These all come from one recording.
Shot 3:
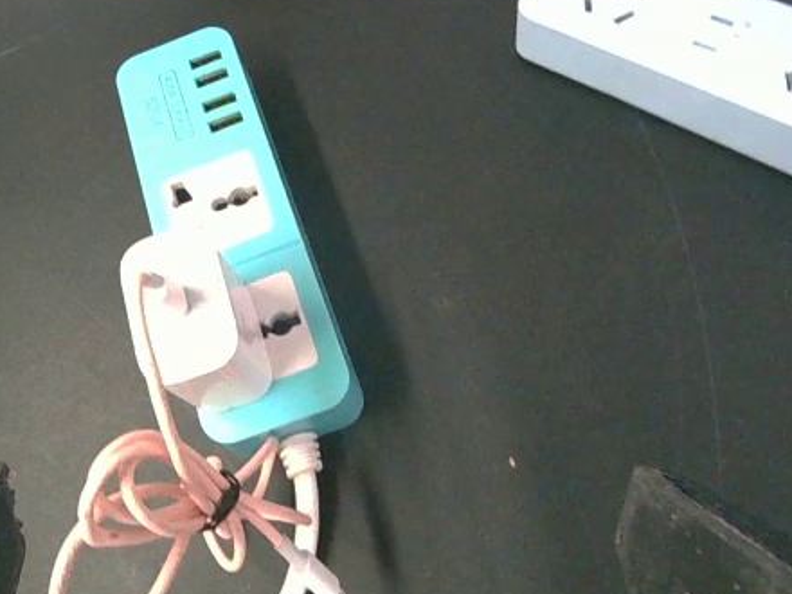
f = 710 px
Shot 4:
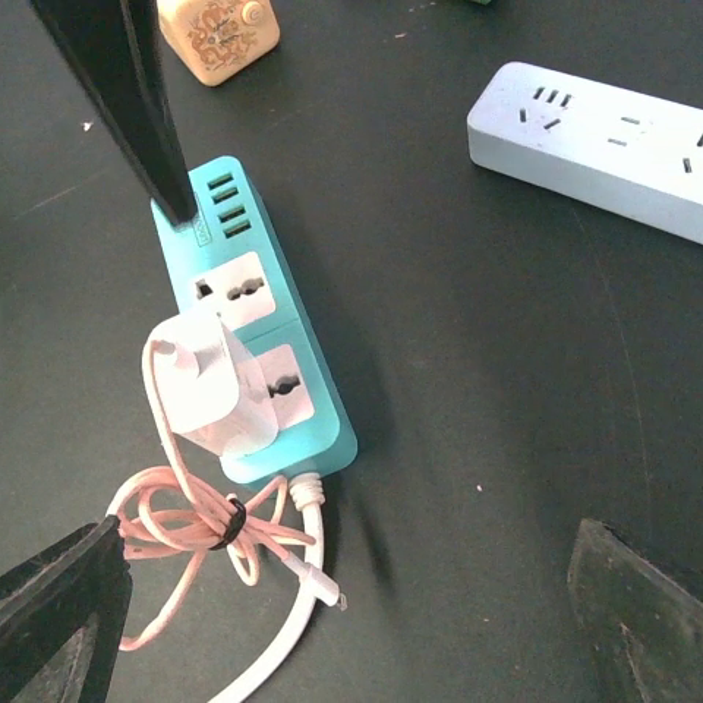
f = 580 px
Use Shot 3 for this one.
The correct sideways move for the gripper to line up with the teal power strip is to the left.
